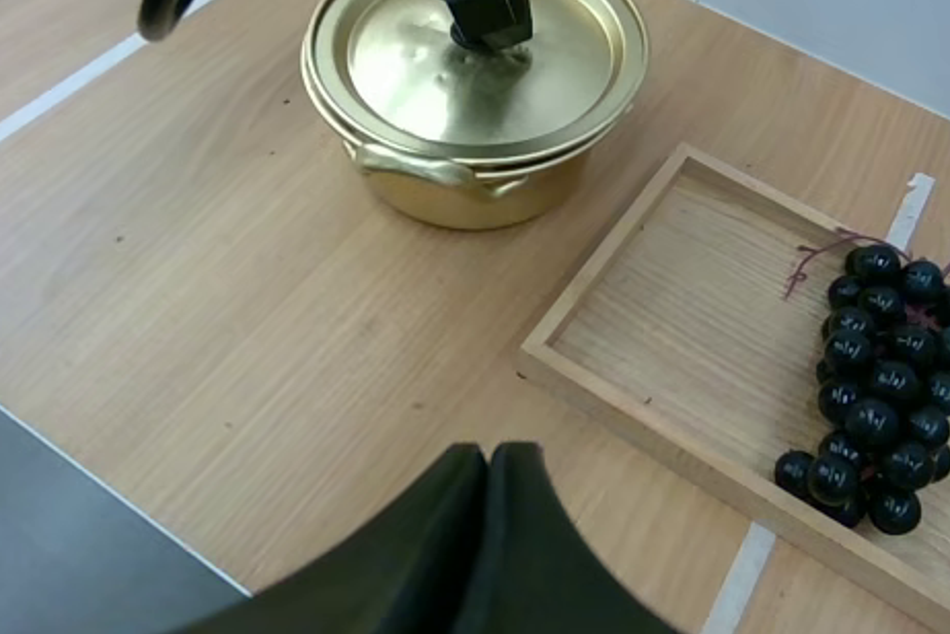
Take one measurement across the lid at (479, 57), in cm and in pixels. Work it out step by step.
True size ≈ 16.9 cm
Edges: (305, 67), (648, 48)
Size in the image = sqrt((648 - 305)^2 + (67 - 48)^2) = 344 px
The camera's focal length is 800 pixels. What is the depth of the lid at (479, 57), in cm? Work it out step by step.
Depth = focal length * true size / size in the image = 800 * 16.9 / 344 = 39.3 cm
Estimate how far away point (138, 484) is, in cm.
33.1
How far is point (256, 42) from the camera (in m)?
0.487
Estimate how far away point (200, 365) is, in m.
0.364
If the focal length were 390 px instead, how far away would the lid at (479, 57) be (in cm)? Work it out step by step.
Depth = focal length * true size / size in the image = 390 * 16.9 / 344 = 19.2 cm
